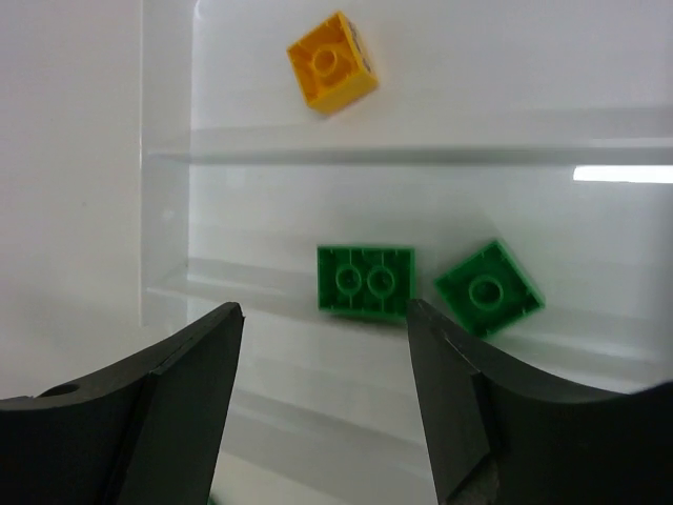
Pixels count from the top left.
**Question:** Which one is more distant from the lens: the point at (8, 215) or the point at (107, 294)? Return JSON.
**Answer:** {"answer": "point at (8, 215)"}

**Question:** Tell me which of the point at (166, 477) and the point at (68, 332) sits nearer to the lens. Return JSON.
**Answer:** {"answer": "point at (166, 477)"}

**Question:** What is the distance between the camera and the point at (311, 447) in mm? Return JSON.
**Answer:** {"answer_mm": 239}

**Question:** What's the depth to the point at (170, 230) in mm? Return JSON.
**Answer:** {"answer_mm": 270}

